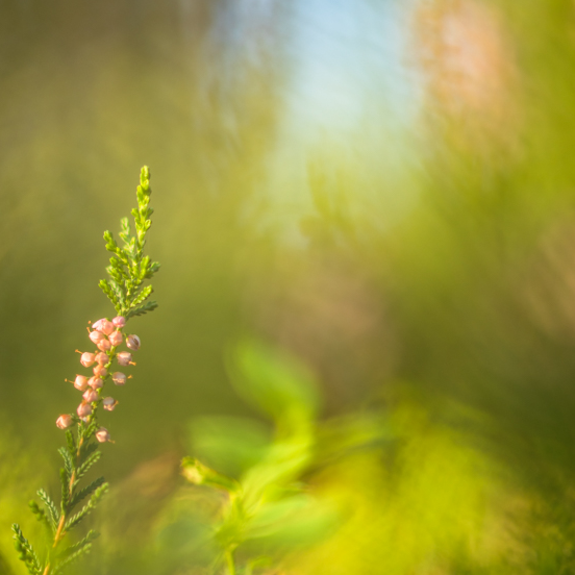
From the viewpoint of this photo, the green plant sprout at column 76, row 471 is 14.9 centimetres away.
The camera is separated from the pink flower cluster by 15.4 centimetres.
